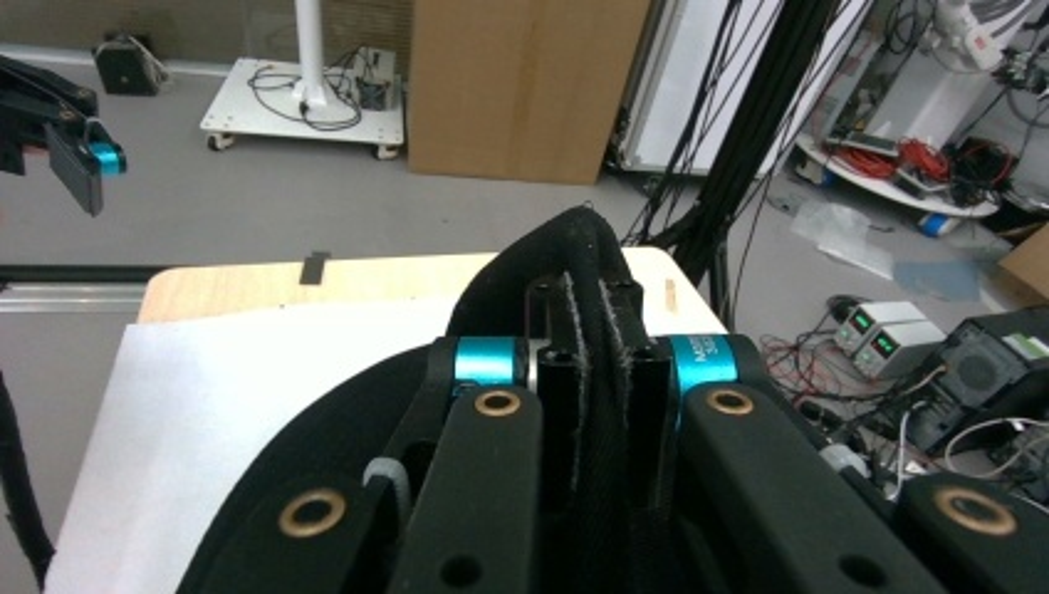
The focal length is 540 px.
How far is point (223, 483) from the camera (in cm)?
36.9
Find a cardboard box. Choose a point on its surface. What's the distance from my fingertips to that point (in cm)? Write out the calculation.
Where the fingertips would meet: at (566, 327), depth ≈ 11.2 cm
Cardboard box: at (523, 60), depth ≈ 177.4 cm
Ahead = object depth - fingertip depth = 177.4 - 11.2 = 166.2 cm
Right of the fingertips ≈ -1.2 cm
Down from the fingertips ≈ -78.4 cm
Total distance = √(ahead² + right² + down²) = √(166.2² + (-1.2)² + (-78.4)²) = 183.8 cm
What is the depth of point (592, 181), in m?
2.129
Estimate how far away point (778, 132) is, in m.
1.275
